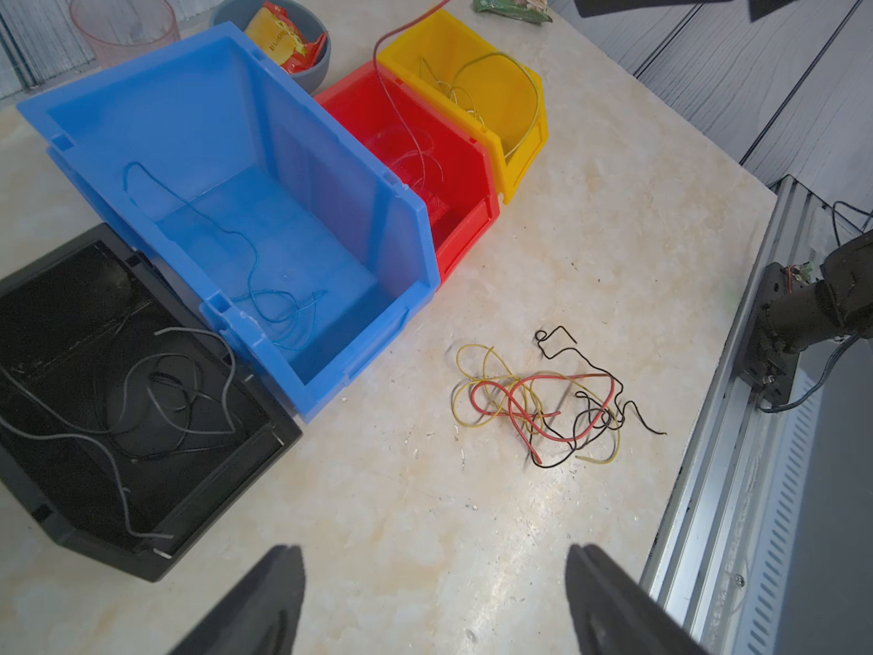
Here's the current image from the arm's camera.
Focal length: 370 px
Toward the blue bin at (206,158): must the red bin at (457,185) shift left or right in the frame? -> left
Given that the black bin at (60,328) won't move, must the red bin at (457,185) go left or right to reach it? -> left
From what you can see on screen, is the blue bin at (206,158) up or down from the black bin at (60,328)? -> up
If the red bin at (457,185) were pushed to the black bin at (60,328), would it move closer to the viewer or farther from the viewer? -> closer
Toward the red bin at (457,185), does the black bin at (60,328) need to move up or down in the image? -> up
